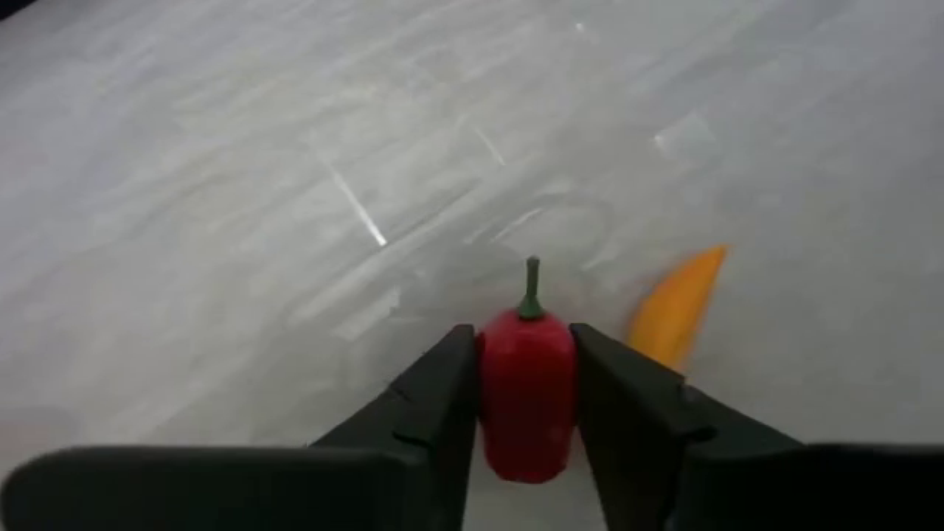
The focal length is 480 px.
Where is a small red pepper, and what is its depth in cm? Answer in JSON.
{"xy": [525, 341], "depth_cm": 9.1}
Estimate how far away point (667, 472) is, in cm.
6.0
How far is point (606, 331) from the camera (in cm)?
11.5
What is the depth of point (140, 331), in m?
0.110
